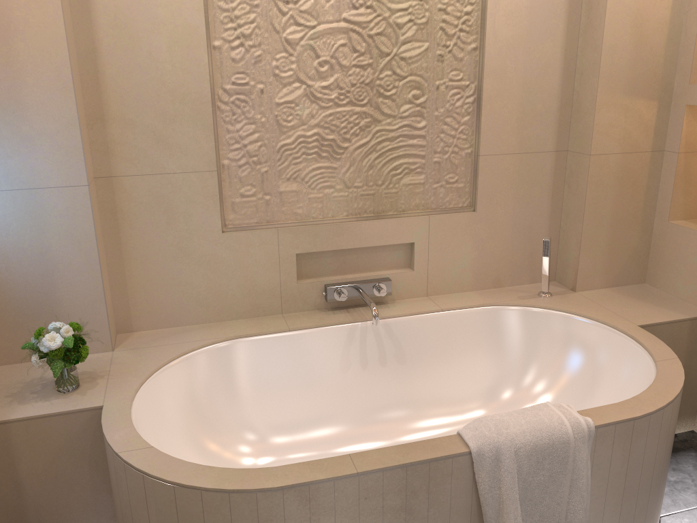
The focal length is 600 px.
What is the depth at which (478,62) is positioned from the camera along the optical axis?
2413mm

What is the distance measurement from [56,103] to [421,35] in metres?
1.32

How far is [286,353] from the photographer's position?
7.61 ft

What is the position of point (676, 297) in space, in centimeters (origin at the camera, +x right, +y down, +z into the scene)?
(141, 15, 259)

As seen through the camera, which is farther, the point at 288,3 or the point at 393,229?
the point at 393,229

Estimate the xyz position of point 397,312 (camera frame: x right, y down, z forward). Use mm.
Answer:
(202, 207, 2469)

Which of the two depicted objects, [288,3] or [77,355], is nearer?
[77,355]

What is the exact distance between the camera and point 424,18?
2.30 m

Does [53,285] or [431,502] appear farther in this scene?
[53,285]

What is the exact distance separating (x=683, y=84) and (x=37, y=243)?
2513 millimetres

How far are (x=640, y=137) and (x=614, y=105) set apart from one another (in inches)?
7.7

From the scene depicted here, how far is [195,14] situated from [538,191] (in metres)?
1.56

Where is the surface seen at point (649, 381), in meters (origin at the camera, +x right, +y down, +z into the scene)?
(1.01, 0.40, 2.02)

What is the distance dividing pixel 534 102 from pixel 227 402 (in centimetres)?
172

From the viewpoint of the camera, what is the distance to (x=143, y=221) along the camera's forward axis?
2.21m

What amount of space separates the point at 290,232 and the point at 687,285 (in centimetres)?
167

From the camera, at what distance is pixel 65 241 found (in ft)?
6.60

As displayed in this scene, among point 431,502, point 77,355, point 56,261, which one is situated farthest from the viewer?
point 56,261

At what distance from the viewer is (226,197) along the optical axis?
229cm

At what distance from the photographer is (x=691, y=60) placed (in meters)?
2.40

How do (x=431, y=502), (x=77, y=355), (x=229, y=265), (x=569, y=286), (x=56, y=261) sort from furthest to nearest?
(x=569, y=286) → (x=229, y=265) → (x=56, y=261) → (x=77, y=355) → (x=431, y=502)

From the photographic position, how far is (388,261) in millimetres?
2574

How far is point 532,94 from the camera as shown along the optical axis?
98.0 inches
